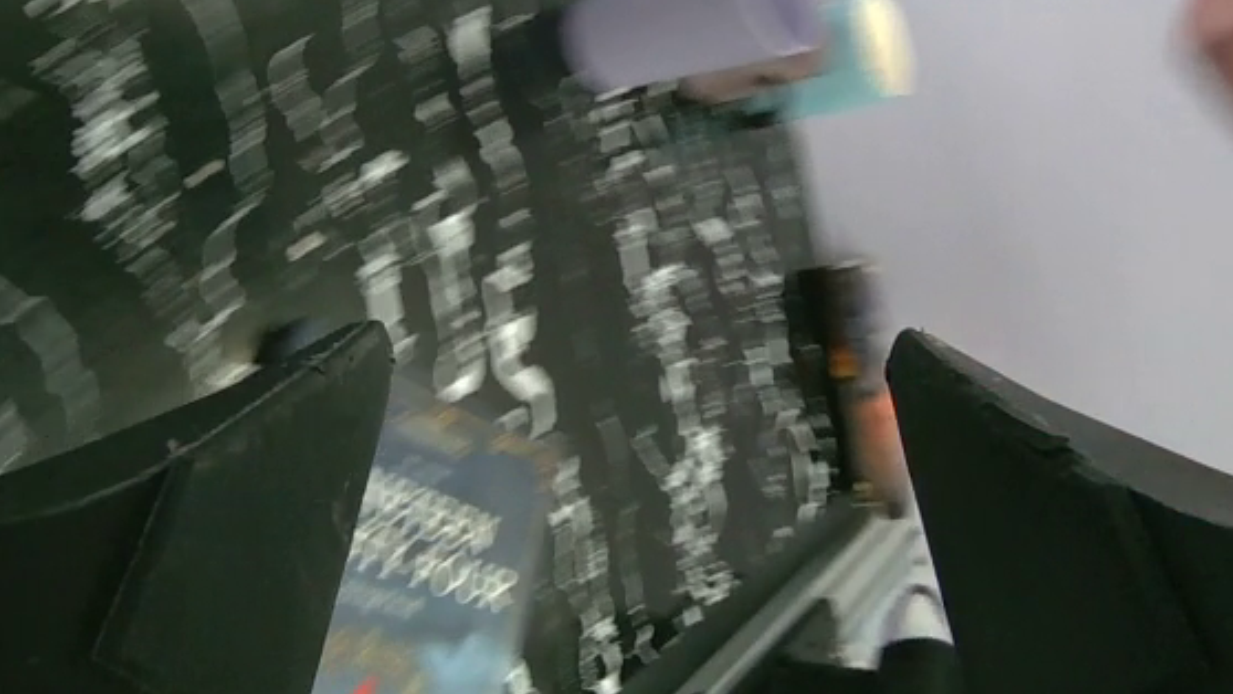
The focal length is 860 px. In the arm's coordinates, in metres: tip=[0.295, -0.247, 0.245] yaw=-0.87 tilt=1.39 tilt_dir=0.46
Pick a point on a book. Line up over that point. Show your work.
Book: pixel (440, 569)
Going straight down, the gripper lands at: (71, 450)
Offset right in the image ~ 0.141 m
Offset up in the image ~ -0.030 m
Image right, in the arm's axes = (cos(yaw), sin(yaw)) = (cos(-0.87), sin(-0.87)) = (0.645, -0.764)
Image up, in the arm's axes = (-sin(yaw), cos(yaw)) = (0.764, 0.645)
Move = offset right * image right + offset up * image up = 0.141 * (0.645, -0.764) + (-0.030) * (0.764, 0.645) = (0.068, -0.127) m
Goal = tip + move = (0.295, -0.247) + (0.068, -0.127) = (0.363, -0.374) m
Distance to move = sqrt(0.068**2 + (-0.127)**2) = 0.144 m
Already lined up (within 0.02 m)? 0.144 >= 0.02, so no
